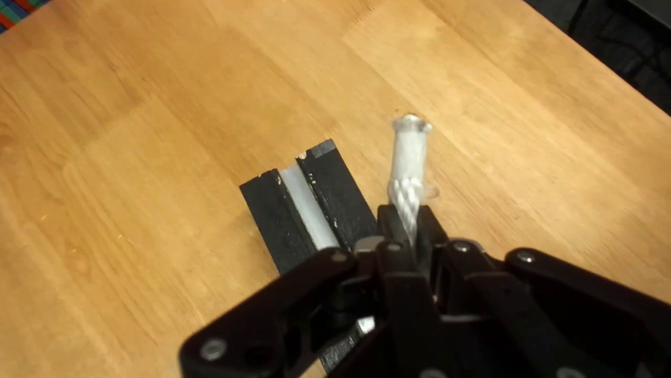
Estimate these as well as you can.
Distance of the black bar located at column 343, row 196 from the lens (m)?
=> roughly 0.239 meters
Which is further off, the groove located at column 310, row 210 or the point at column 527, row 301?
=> the groove located at column 310, row 210
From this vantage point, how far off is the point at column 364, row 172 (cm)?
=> roughly 30.5 centimeters
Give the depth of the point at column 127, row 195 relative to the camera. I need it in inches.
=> roughly 12.0 inches
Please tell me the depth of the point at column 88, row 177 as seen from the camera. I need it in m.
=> roughly 0.310 meters
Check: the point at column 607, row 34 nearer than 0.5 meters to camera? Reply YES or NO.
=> NO
